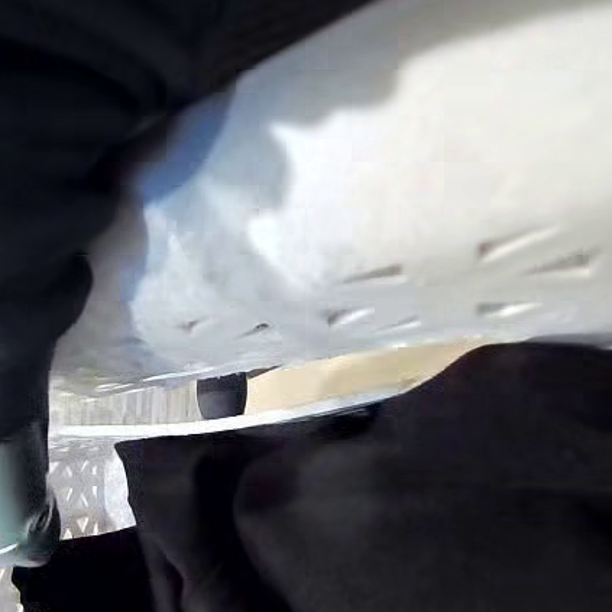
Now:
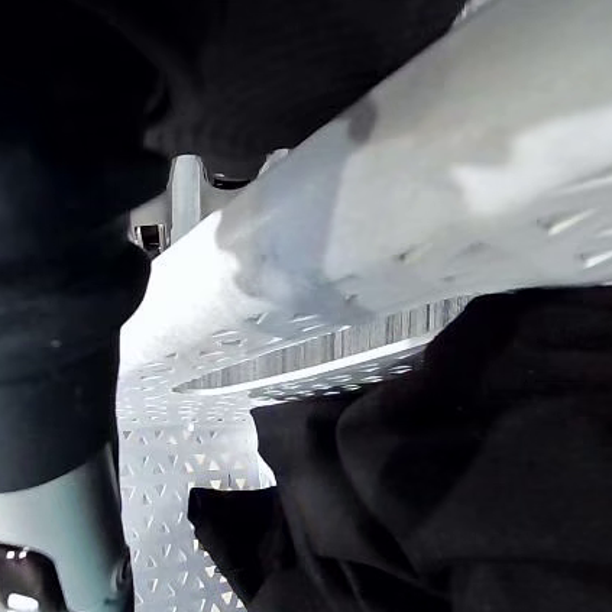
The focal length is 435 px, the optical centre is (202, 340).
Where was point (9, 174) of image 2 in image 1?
on the gripper
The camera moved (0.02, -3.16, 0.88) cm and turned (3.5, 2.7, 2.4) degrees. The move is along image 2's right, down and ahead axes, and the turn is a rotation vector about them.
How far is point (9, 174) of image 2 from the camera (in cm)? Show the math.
In image 1: it moves with the camera, so can't triangulate
Depth by eye: about 4.4 cm
